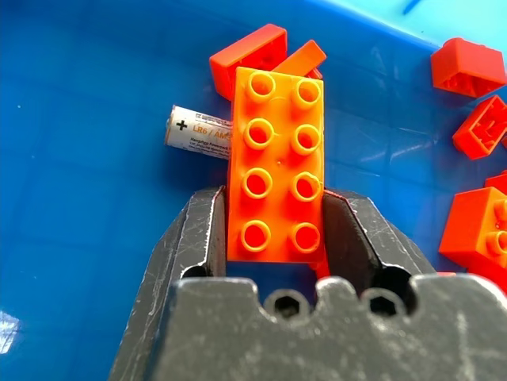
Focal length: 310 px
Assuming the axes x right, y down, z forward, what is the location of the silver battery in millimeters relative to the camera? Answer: (-19, -21, 110)
